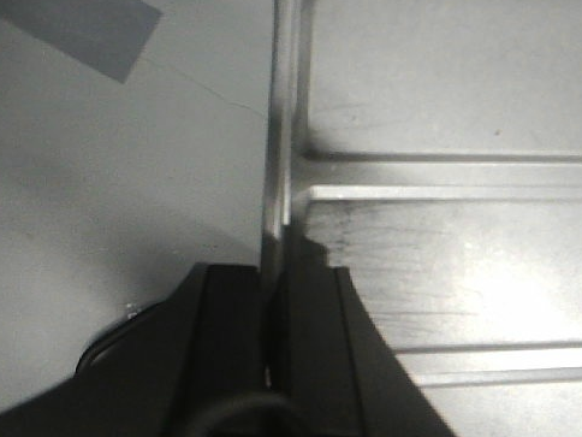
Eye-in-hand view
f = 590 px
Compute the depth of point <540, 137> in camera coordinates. 0.160 meters
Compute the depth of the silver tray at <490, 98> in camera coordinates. 0.156 meters
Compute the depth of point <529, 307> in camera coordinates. 0.167 meters
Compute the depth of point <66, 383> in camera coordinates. 0.072 meters
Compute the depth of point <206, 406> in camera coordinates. 0.078 meters
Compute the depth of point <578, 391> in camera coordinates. 0.182 meters
